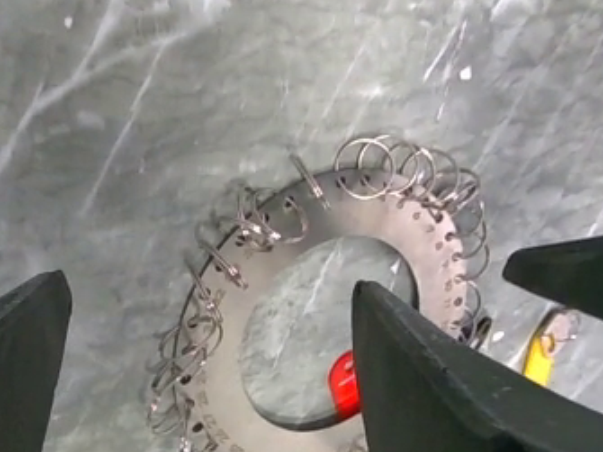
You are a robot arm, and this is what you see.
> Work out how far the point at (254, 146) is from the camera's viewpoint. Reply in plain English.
The estimated depth of the point at (254, 146) from the camera is 24.4 cm.
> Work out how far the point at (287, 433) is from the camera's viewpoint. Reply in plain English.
The camera sees the point at (287, 433) at a depth of 30.1 cm.
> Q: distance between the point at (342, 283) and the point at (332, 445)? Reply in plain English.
distance from the point at (342, 283) to the point at (332, 445) is roughly 8.1 cm
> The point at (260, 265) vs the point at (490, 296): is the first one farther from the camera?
no
